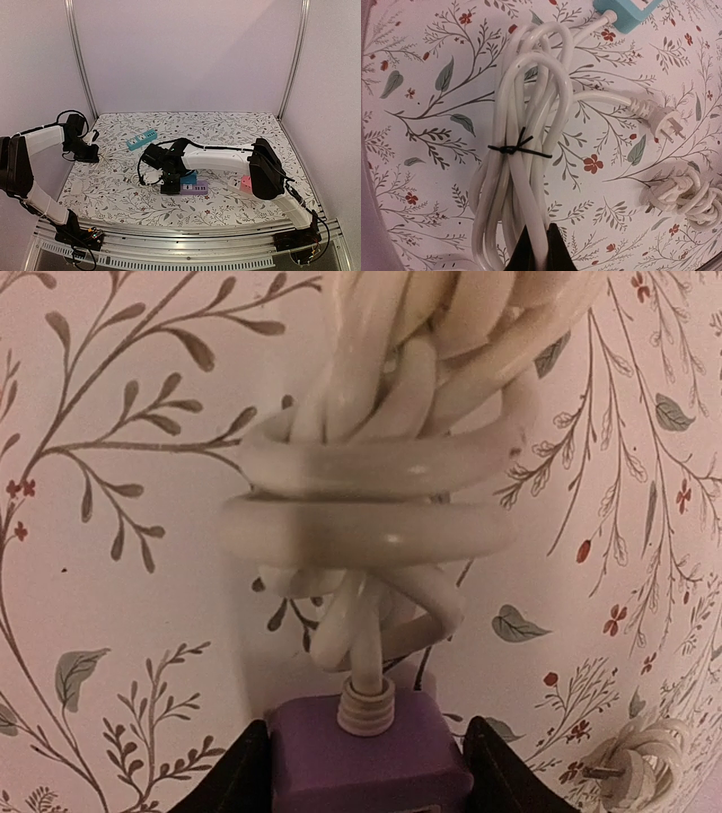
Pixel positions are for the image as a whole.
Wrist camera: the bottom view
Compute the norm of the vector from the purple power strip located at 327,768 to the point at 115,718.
6.2cm

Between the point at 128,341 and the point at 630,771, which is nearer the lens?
the point at 128,341

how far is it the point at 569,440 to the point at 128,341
11.7cm

